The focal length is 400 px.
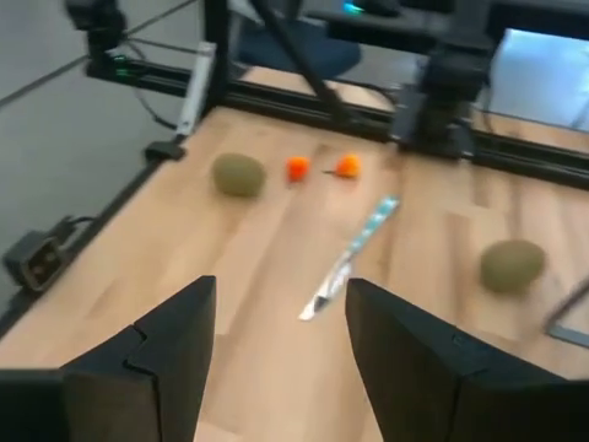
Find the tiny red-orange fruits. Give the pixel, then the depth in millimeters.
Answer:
(298, 168), 554 millimeters

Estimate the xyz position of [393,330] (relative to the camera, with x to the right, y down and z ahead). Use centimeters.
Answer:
(1.9, 2.1, 8.0)

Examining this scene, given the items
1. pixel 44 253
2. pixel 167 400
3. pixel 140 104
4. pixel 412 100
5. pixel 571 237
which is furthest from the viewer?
pixel 140 104

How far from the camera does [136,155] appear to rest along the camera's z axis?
1.93 metres

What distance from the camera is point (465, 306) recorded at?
44.4 centimetres

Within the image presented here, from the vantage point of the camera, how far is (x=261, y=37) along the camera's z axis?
4.863ft

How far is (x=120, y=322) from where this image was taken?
375 mm

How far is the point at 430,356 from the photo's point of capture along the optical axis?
0.221 ft

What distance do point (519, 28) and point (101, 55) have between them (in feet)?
2.69

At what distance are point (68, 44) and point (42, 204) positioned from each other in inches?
71.58

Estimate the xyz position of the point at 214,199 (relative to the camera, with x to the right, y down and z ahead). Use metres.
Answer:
(-0.107, -0.028, 0.519)

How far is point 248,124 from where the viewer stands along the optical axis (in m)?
0.66

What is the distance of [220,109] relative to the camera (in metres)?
0.69

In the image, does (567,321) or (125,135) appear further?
(125,135)

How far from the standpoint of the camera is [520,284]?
44.9cm

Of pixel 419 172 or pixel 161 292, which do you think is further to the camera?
pixel 419 172

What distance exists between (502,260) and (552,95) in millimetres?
2927

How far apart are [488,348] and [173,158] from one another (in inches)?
21.85
